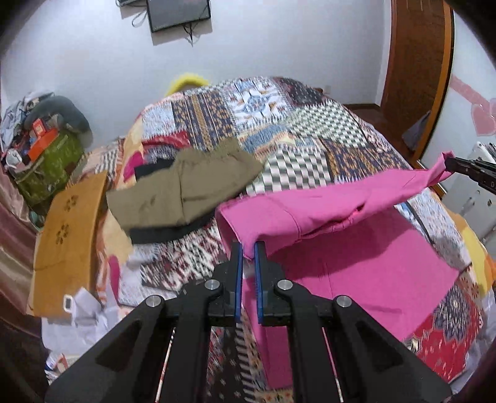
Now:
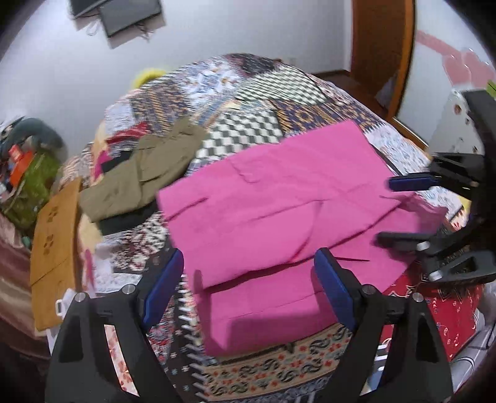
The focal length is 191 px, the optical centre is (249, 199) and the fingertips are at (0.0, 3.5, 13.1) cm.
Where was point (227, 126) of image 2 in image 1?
[284, 162]
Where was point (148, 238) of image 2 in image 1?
[187, 259]
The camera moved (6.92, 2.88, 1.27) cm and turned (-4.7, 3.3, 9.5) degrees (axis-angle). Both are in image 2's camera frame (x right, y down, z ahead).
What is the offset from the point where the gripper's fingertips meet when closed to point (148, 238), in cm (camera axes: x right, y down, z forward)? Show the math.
In image 1: (187, 259)
Lens distortion: too large to triangulate
Estimated depth ≈ 30.6 cm
Right of the camera ≈ -18.2 cm
Down from the camera ≈ 7.0 cm
Offset = (right, down, depth) - fingertips = (-18.2, 7.0, 30.6) - (0.0, 3.5, 13.1) = (-18.2, 3.5, 17.5) cm
Between the fingers? no
